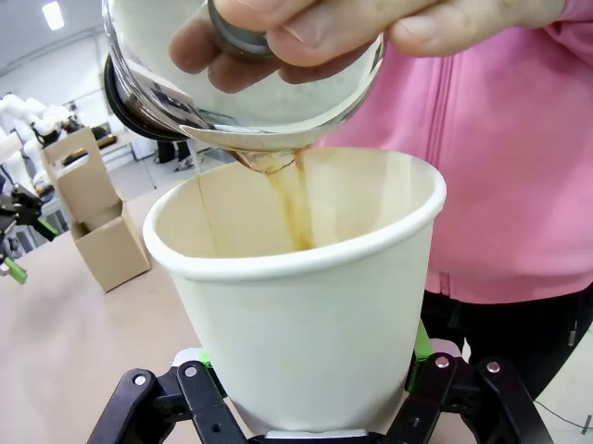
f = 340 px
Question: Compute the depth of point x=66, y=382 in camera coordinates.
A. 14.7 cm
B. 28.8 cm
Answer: B

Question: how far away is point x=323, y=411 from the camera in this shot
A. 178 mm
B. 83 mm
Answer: B

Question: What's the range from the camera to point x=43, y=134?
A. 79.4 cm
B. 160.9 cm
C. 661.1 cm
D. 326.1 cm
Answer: B

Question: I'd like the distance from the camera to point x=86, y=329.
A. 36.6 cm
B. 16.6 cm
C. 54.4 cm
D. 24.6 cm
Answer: A

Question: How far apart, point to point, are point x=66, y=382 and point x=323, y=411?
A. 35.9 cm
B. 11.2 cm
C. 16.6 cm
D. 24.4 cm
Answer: A

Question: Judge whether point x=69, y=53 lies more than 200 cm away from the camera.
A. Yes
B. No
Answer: A

